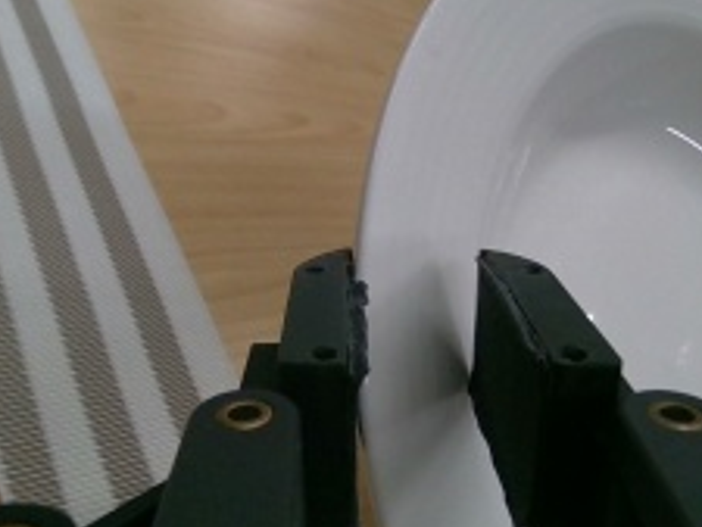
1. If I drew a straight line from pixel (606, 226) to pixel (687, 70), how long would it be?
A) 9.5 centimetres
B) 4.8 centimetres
B)
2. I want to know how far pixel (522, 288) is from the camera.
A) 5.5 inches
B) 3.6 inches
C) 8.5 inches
B)
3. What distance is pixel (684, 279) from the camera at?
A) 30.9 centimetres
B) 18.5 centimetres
B)
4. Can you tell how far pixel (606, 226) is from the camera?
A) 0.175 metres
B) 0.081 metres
A)
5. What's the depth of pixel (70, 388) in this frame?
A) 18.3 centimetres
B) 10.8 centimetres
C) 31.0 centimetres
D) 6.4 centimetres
A)
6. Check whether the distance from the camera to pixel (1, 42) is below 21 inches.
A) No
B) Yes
B)
